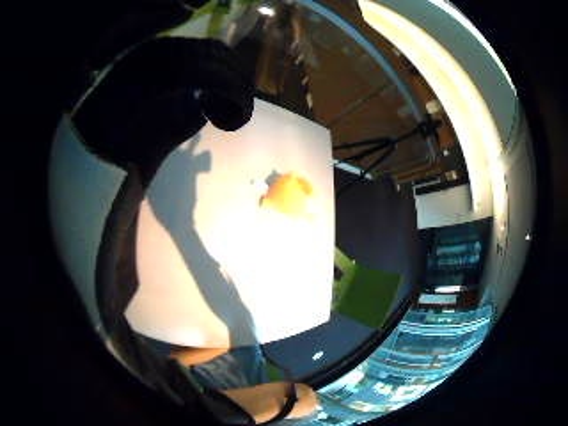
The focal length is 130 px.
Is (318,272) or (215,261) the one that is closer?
(215,261)

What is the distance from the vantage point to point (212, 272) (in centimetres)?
27.5

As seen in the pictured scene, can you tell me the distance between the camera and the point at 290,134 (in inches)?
16.91

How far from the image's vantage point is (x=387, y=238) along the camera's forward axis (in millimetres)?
2091

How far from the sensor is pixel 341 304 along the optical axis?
77.2 cm

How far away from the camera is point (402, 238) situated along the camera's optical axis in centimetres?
248.1

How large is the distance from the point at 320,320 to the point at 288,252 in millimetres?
325

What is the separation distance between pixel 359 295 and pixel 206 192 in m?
1.058

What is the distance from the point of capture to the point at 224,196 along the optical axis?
314 mm

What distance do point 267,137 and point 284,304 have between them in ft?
1.700

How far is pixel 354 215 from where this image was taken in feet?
5.474

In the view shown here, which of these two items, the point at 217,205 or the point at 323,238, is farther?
the point at 323,238

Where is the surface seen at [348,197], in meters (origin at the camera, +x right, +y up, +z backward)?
(0.794, 0.093, -1.671)

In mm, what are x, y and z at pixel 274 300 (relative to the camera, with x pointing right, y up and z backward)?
(-41, -280, -336)

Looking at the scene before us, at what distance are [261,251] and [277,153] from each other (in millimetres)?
291

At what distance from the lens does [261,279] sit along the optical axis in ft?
1.085

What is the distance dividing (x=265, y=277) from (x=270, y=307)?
10.2 cm

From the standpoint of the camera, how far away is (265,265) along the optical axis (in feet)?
1.122

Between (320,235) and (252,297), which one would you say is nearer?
(252,297)

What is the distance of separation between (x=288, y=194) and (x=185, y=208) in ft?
0.804

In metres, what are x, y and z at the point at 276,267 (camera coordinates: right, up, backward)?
(-0.035, -0.175, -0.356)
